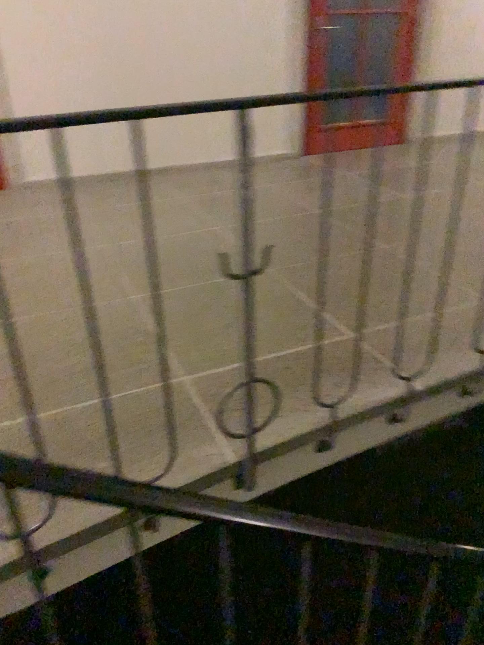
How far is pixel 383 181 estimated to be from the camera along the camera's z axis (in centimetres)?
385

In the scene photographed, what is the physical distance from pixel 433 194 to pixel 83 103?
98.9 inches

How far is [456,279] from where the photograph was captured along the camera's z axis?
7.92ft

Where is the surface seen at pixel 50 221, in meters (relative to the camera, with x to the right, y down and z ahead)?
(-1.24, -0.61, 3.48)

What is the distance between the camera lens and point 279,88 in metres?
4.12

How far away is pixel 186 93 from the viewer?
3984 mm

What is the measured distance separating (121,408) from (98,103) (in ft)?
9.40

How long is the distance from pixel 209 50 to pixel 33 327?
109 inches

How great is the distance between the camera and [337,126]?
14.9 ft

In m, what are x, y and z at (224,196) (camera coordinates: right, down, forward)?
(-0.11, -0.79, 3.55)

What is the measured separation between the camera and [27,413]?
169cm

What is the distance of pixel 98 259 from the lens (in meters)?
2.74

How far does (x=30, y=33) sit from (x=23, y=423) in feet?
9.83

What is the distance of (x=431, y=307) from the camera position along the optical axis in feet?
7.15

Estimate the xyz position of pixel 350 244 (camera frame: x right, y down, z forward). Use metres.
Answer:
(0.58, -0.38, 2.85)

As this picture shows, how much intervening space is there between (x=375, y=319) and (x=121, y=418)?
1.08 metres

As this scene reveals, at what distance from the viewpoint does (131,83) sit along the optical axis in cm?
382

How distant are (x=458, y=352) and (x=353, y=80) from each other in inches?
124
